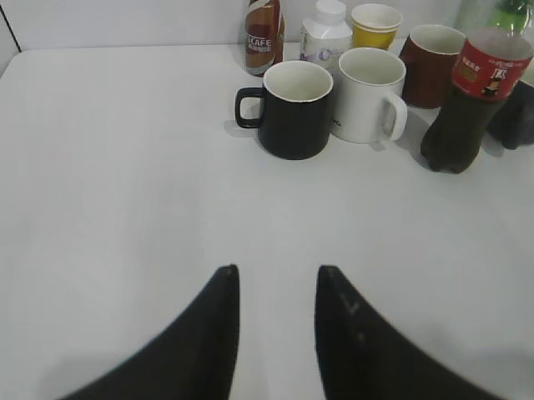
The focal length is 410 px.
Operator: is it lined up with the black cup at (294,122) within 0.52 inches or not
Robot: No
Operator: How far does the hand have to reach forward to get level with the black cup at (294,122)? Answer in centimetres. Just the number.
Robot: 35.0
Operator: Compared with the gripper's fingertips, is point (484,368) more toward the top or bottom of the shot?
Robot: Bottom
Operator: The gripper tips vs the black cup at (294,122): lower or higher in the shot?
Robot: Lower
